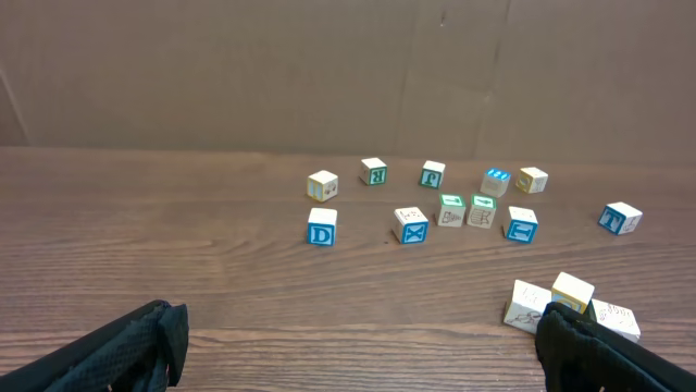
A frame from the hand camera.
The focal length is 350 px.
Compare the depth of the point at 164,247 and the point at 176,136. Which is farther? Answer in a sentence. From the camera's viewpoint, the farther of the point at 164,247 and the point at 176,136 is the point at 176,136.
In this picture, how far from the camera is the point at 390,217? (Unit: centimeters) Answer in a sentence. In camera coordinates, the point at 390,217 has a depth of 45.7 centimeters.
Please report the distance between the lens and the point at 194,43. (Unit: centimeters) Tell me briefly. The point at 194,43 sits 53.8 centimeters from the camera.
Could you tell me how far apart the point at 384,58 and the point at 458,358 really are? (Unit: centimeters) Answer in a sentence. The distance from the point at 384,58 to the point at 458,358 is 44.8 centimeters.
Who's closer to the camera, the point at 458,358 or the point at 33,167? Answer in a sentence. Of the point at 458,358 and the point at 33,167, nearest the camera position is the point at 458,358.
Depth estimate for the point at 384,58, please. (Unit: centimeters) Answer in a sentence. The point at 384,58 lies at roughly 56.0 centimeters from the camera.
